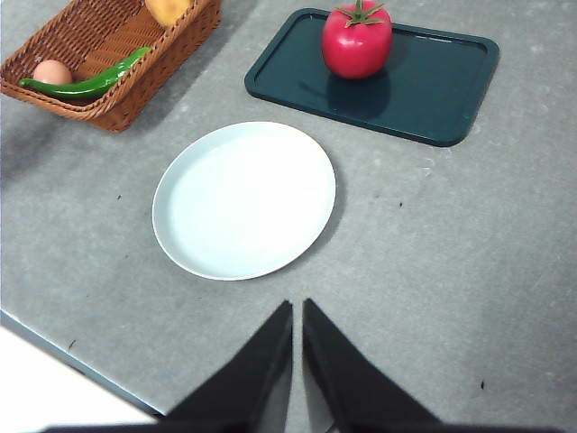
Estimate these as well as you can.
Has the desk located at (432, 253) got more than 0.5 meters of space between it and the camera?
No
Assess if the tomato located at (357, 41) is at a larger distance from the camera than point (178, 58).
No
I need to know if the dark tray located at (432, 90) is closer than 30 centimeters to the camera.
No
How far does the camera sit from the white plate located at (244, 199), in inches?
16.3
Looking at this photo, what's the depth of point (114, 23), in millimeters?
589
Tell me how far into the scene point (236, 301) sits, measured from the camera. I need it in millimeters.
364
